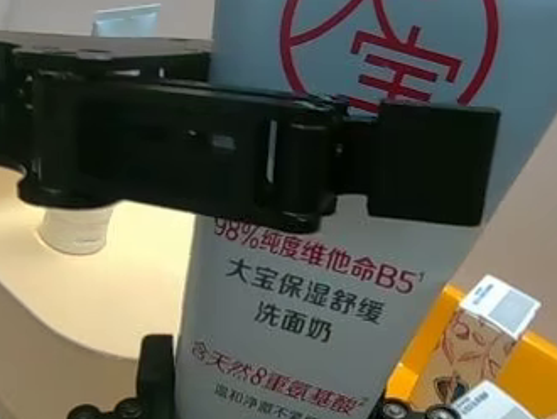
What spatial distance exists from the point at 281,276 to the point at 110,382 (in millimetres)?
177

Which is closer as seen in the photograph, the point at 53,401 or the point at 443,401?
the point at 53,401

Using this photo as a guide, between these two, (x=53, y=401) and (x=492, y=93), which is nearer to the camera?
(x=492, y=93)

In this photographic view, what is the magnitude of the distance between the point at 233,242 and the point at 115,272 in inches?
13.86

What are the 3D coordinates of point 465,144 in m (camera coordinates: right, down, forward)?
(0.030, -0.011, 0.112)

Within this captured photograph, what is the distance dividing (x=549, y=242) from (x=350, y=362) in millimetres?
393

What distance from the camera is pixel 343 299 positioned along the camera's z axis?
0.136 m

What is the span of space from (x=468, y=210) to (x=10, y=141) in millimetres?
87

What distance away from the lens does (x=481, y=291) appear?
1.291ft

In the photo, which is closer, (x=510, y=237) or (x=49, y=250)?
(x=49, y=250)

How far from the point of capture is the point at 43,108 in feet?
0.347

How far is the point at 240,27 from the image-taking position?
0.124 m

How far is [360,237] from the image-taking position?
133mm

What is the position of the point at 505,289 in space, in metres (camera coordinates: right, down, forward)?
(0.134, 0.048, 0.405)

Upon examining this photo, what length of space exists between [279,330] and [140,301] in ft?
1.077

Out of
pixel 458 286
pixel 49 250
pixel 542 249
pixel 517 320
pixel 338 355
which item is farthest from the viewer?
pixel 458 286

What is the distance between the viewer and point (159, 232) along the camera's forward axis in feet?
1.756

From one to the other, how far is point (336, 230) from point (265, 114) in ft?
0.101

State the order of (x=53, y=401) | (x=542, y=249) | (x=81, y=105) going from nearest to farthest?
(x=81, y=105) < (x=53, y=401) < (x=542, y=249)

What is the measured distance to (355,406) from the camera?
0.145 m

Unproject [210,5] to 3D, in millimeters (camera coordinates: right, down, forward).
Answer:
(-65, -191, 626)

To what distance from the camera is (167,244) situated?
0.524m

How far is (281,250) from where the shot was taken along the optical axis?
5.26 inches
